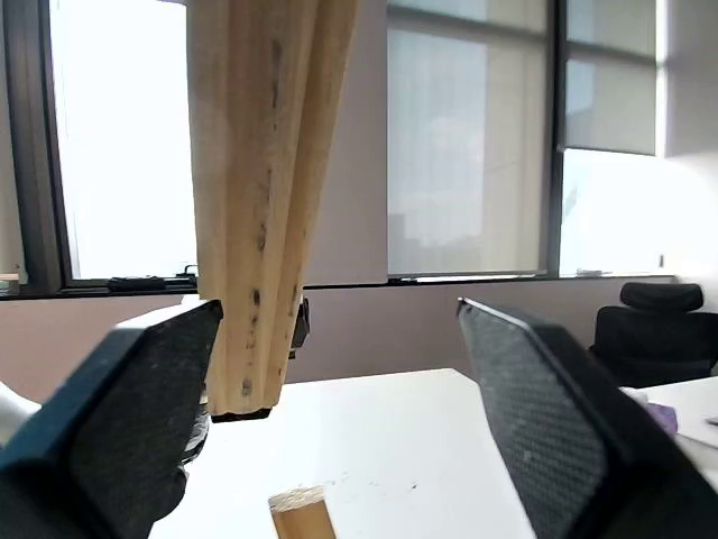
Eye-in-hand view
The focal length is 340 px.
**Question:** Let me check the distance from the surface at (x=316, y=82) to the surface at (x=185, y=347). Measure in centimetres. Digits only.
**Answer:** 9.4

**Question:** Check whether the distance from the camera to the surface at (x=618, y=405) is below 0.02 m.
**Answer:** no

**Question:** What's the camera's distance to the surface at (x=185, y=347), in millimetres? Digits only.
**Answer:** 84

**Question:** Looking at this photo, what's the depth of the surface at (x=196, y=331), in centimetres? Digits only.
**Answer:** 9.0

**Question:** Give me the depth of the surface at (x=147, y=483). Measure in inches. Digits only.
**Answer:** 2.8

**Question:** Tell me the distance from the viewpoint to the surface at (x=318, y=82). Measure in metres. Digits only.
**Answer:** 0.115

